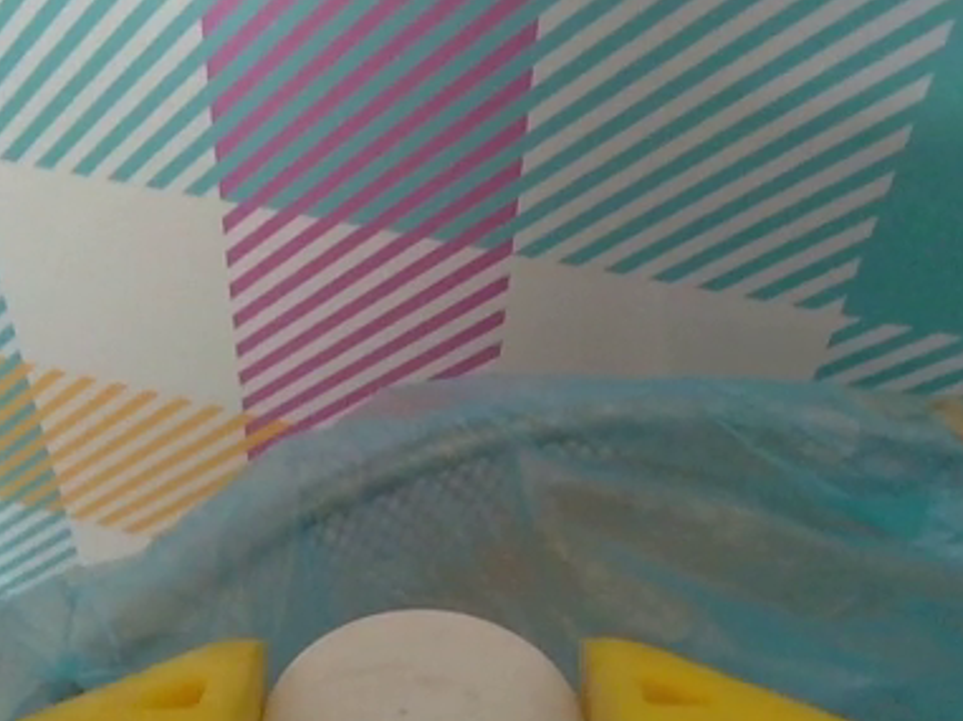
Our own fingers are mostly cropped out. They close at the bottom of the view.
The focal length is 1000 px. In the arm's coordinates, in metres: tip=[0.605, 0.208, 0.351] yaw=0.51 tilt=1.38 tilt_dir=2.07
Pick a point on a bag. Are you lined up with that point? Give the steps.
Bag: pixel (749, 471)
Going straight down, the gripper lands at: (423, 697)
Gap right in the image ≈ 0.062 m
Gap up in the image ≈ 0.074 m
Image right, in the arm's axes = (cos(yaw), sin(yaw)) = (cos(0.51), sin(0.51)) = (0.873, 0.488)
Image up, in the arm's axes = (-sin(yaw), cos(yaw)) = (-0.488, 0.873)
Move = gap right · image right + gap up · image up = 0.062 · (0.873, 0.488) + 0.074 · (-0.488, 0.873) = (0.018, 0.095) m
Goal = tip + move = (0.605, 0.208) + (0.018, 0.095) = (0.623, 0.303) m
Distance to move = √(0.018² + 0.095²) = 0.097 m
Lined up (within 0.02 m)? 0.097 ≥ 0.02, so no
